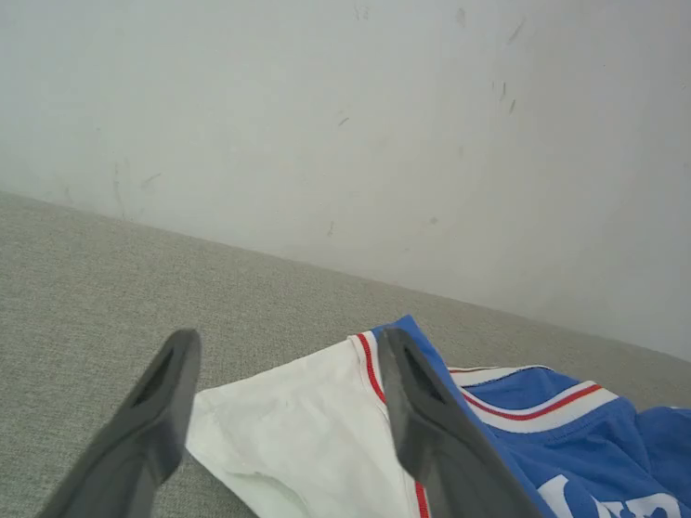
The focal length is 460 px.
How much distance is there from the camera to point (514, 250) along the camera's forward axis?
0.642m

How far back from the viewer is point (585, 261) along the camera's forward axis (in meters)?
0.665

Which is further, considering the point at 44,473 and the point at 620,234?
the point at 620,234

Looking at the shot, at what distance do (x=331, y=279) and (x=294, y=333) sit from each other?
0.377ft

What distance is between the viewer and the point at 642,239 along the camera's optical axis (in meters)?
0.658

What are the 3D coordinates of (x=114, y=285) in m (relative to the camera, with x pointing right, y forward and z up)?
(-0.157, 0.300, -0.018)

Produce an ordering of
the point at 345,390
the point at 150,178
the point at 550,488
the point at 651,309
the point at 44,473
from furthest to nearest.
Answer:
the point at 651,309, the point at 150,178, the point at 345,390, the point at 550,488, the point at 44,473

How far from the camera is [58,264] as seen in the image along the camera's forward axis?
0.991 feet

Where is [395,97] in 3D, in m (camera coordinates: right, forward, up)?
(0.054, 0.526, 0.180)

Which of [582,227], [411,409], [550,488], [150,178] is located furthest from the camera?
[582,227]

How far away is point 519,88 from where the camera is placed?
54.0 cm

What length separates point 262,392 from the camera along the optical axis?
0.249m

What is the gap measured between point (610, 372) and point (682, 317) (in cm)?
38.9

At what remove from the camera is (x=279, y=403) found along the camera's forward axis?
24.6 centimetres

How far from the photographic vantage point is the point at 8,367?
211mm

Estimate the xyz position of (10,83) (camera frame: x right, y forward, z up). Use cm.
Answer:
(-35.7, 46.1, 18.9)

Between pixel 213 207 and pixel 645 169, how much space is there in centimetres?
54.6

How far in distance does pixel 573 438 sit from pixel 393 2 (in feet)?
1.412

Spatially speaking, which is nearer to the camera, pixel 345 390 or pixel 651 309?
pixel 345 390

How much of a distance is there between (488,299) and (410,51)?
355 mm

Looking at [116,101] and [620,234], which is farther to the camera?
[620,234]

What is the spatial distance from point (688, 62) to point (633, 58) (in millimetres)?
70

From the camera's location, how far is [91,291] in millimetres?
285
